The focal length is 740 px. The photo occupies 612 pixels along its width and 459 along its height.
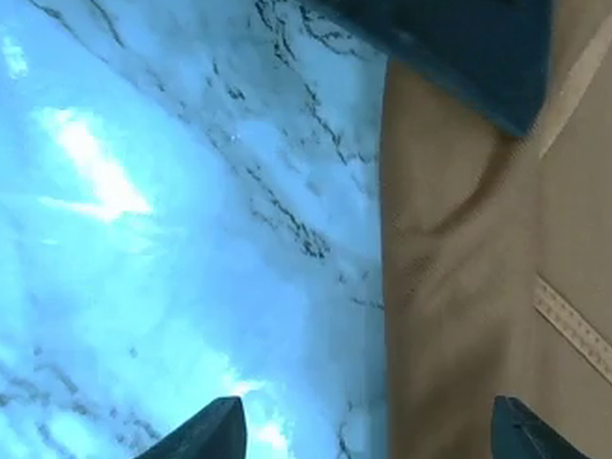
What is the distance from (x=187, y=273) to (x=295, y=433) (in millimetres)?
56

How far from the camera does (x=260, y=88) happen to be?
0.671ft

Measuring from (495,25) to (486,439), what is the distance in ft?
0.335

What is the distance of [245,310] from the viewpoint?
0.211 metres

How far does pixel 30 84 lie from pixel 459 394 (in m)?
0.139

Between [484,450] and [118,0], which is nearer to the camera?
[484,450]

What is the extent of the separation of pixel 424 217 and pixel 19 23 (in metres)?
0.116

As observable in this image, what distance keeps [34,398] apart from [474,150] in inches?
5.61

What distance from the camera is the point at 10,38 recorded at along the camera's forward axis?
20.6cm

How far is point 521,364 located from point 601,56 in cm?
8.7

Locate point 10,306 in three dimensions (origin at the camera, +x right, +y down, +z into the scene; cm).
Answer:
(-8.2, 2.2, 21.4)

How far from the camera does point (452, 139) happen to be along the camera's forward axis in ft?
0.636

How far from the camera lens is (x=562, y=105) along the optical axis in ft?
0.659

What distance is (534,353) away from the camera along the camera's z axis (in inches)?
7.74

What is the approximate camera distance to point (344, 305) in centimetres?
20.9

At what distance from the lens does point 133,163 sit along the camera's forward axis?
0.683 feet

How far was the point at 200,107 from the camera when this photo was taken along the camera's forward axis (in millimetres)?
206

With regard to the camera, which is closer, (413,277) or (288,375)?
(413,277)

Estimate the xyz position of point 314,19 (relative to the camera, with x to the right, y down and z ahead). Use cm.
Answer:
(0.3, -5.5, 20.2)

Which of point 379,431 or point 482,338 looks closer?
point 482,338

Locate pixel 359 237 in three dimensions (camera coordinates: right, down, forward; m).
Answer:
(0.015, 0.003, 0.207)
